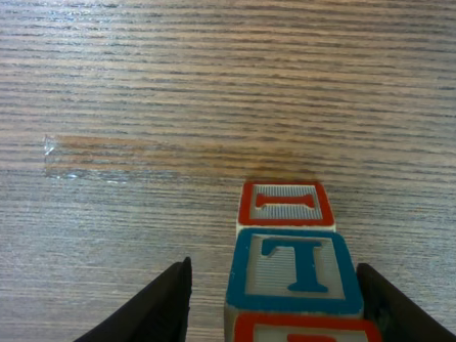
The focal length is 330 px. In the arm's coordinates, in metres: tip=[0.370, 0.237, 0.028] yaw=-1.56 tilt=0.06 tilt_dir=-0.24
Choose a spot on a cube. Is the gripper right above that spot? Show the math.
Cube: at (282, 205)
Going straight down, the gripper lands at: (270, 210)
Error right in the picture ≈ 0.004 m
Error up in the picture ≈ 0.013 m
Picture right, in the arm's axes = (cos(yaw), sin(yaw)) = (cos(-1.56), sin(-1.56)) = (0.011, -1.000)
Picture up, in the arm's axes = (-sin(yaw), cos(yaw)) = (1.000, 0.011)
Move = error right · picture right + error up · picture up = 0.004 · (0.011, -1.000) + 0.013 · (1.000, 0.011) = (0.013, -0.004) m
Goal = tip + move = (0.370, 0.237) + (0.013, -0.004) = (0.383, 0.233) m
Length of the move = √(0.013² + (-0.004)²) = 0.014 m
Lined up (within 0.02 m)? 0.014 < 0.02, so yes
